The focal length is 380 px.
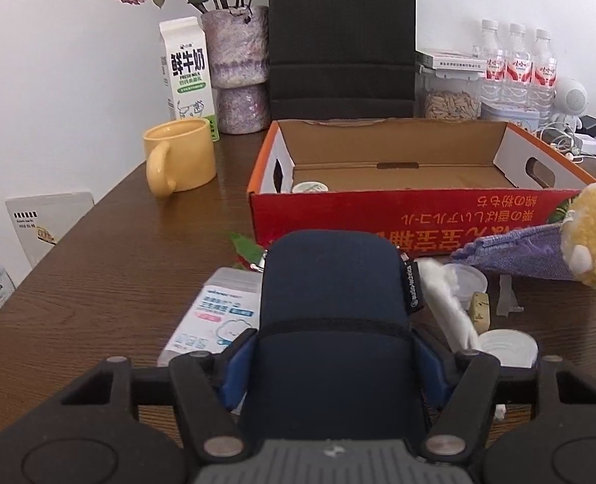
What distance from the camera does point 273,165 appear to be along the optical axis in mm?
383

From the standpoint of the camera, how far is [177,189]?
47.8 centimetres

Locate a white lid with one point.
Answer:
(508,345)

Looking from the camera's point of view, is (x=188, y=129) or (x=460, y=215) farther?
(x=188, y=129)

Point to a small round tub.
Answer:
(310,187)

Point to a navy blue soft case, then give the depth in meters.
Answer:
(333, 280), 0.148 meters

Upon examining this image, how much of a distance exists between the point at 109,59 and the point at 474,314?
89.1 centimetres

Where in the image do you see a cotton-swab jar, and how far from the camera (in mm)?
[216, 320], 214 mm

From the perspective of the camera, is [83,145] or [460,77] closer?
[460,77]

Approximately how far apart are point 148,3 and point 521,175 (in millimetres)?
791

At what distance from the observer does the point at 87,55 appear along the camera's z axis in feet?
2.395

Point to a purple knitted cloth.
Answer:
[516, 254]

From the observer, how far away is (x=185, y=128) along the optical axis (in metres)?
0.511

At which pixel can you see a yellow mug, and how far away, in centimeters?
(181, 155), 45.5 centimeters

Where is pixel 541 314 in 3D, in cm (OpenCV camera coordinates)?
(18.5, 5.7, 24.4)

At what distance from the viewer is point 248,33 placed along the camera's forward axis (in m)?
0.581

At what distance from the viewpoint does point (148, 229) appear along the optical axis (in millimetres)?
402

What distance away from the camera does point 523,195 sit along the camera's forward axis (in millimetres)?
271

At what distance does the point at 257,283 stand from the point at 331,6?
0.527 metres

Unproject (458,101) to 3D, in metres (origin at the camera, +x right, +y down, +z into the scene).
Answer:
(0.277, -0.249, 0.589)

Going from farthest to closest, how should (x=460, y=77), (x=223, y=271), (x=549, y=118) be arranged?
(x=549, y=118)
(x=460, y=77)
(x=223, y=271)

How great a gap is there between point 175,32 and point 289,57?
0.206 m

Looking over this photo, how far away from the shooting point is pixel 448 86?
1.906ft
